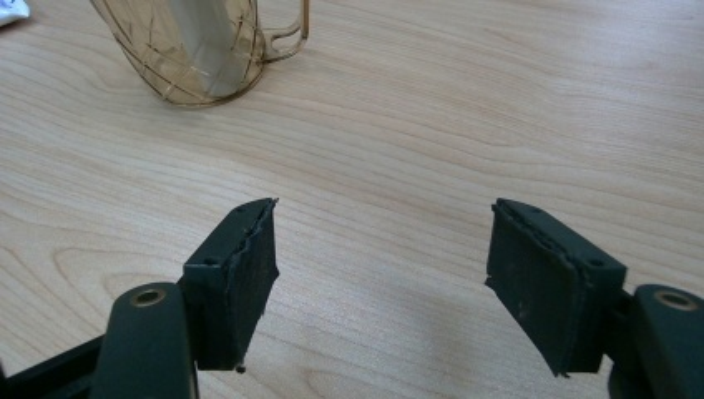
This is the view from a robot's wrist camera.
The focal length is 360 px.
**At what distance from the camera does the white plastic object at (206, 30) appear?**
17 centimeters.

